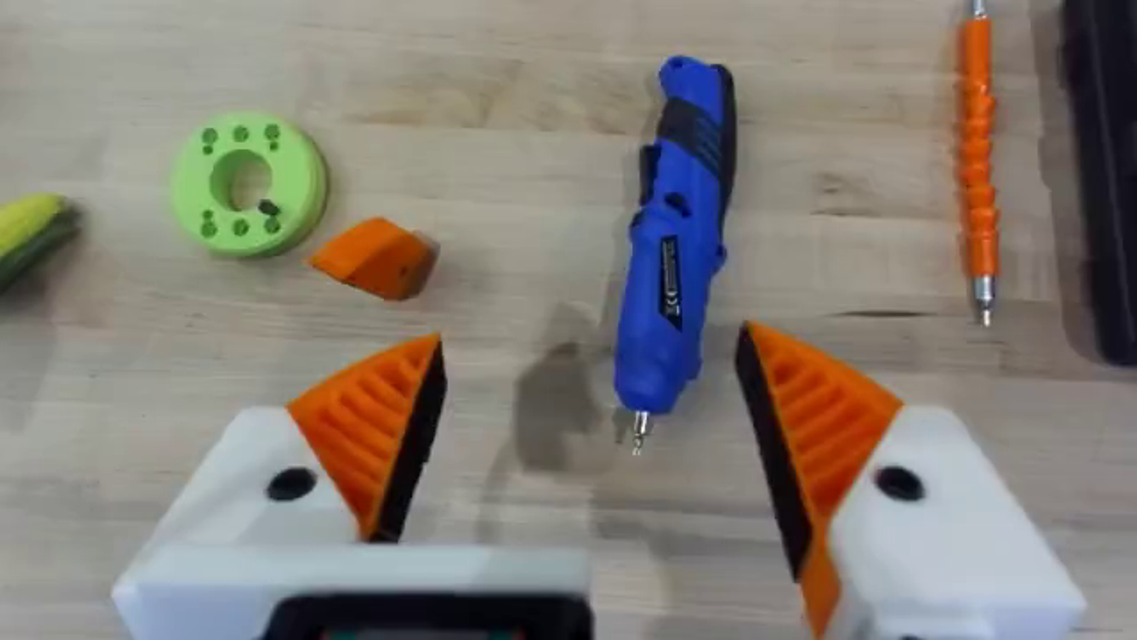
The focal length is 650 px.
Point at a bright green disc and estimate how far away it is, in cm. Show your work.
Position in the image: (249, 178)
Opposite edges: (171, 184), (327, 184)
Apparent size = 327 - 171 = 156 px
Physical size ~ 9.2 cm
Depth = focal length * physical size / apparent size = 650 * 9.2 / 156 = 38.3 cm
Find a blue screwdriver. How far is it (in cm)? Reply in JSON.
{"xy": [675, 267], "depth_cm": 35.0}
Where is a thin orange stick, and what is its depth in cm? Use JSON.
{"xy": [976, 160], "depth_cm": 38.3}
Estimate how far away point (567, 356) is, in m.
0.391
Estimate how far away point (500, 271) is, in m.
0.397
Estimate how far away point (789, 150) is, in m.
0.399
